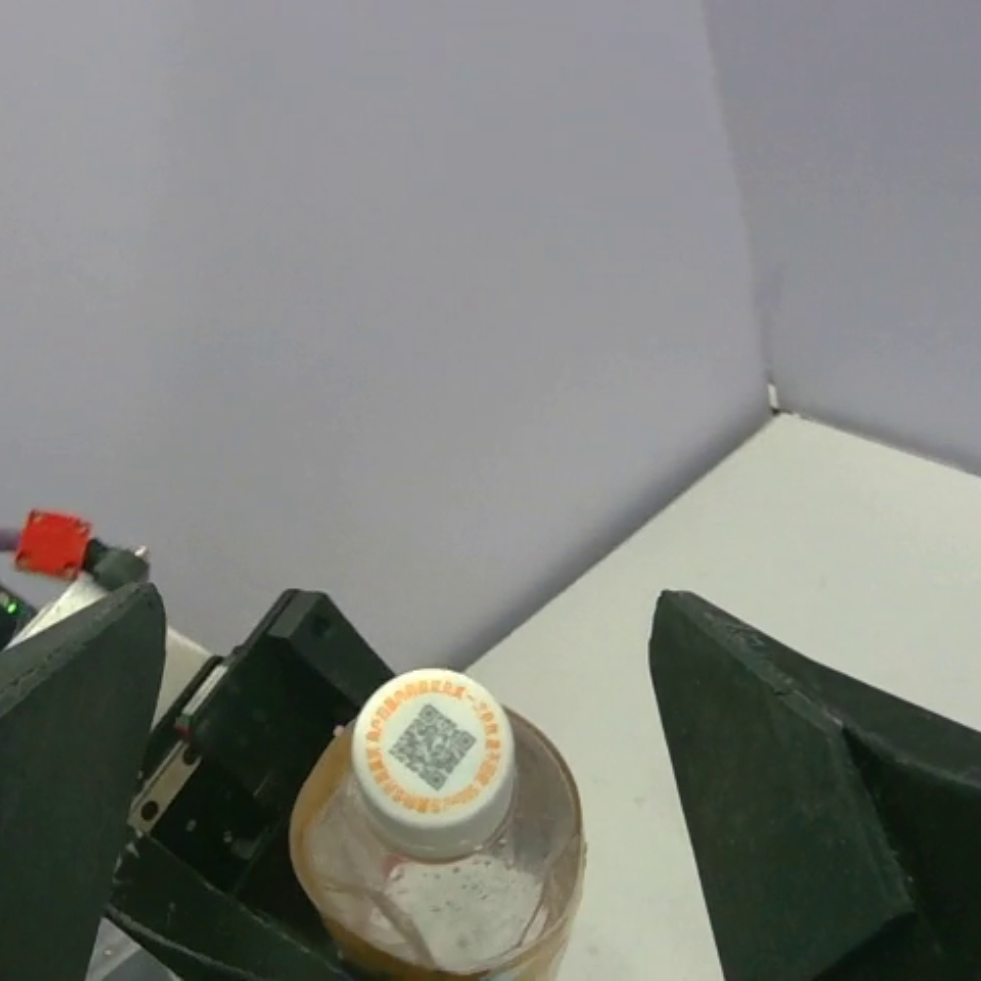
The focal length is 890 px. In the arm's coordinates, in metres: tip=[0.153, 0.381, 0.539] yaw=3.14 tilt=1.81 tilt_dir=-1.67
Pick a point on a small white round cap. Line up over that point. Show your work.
Small white round cap: at (432, 734)
Going straight down, the gripper lands at: (463, 711)
Error right in the image ≈ -0.006 m
Error up in the image ≈ -0.004 m
Image right, in the arm's axes = (cos(yaw), sin(yaw)) = (cos(3.14), sin(3.14)) = (-1.000, 0.002)
Image up, in the arm's axes = (-sin(yaw), cos(yaw)) = (-0.002, -1.000)
Move = error right * image right + error up * image up = -0.006 * (-1.000, 0.002) + (-0.004) * (-0.002, -1.000) = (0.006, 0.004) m
Target = tip + move = (0.153, 0.381) + (0.006, 0.004) = (0.159, 0.385) m
Length of the move = sqrt(0.006^2 + 0.004^2) = 0.007 m
Lined up already (within 0.02 m)? 0.007 < 0.02, so yes
